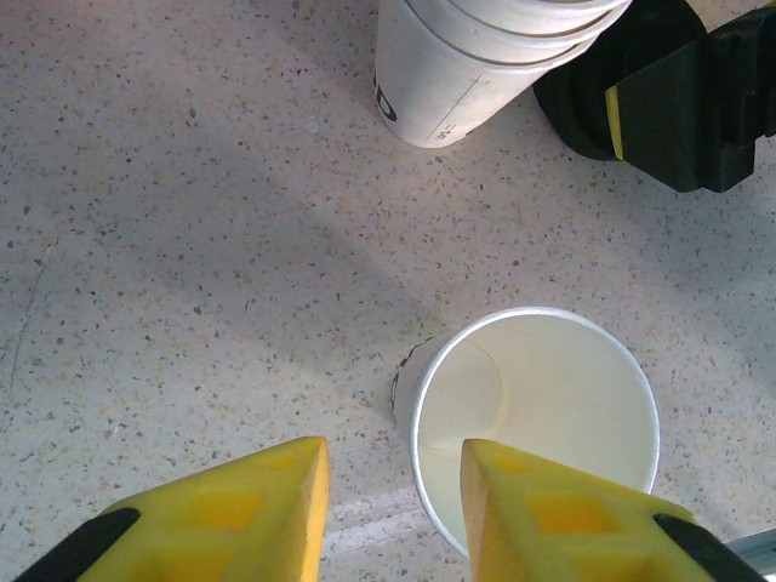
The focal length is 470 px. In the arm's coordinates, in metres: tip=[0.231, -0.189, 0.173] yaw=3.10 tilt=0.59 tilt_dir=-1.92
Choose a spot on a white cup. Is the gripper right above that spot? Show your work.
White cup: at (580, 411)
Spot straight below the gripper: (335, 381)
Offset right in the picture: about 0.094 m
Offset up in the picture: about -0.006 m
Picture right, in the arm's axes = (cos(yaw), sin(yaw)) = (cos(3.10), sin(3.10)) = (-0.999, 0.042)
Picture up, in the arm's axes = (-sin(yaw), cos(yaw)) = (-0.042, -0.999)
Move = offset right * picture right + offset up * picture up = 0.094 * (-0.999, 0.042) + (-0.006) * (-0.042, -0.999) = (-0.094, 0.010) m
Goal = tip + move = (0.231, -0.189) + (-0.094, 0.010) = (0.137, -0.179) m
Distance to move = sqrt((-0.094)^2 + 0.010^2) = 0.095 m
Lined up (within 0.02 m)? 0.095 >= 0.02, so no
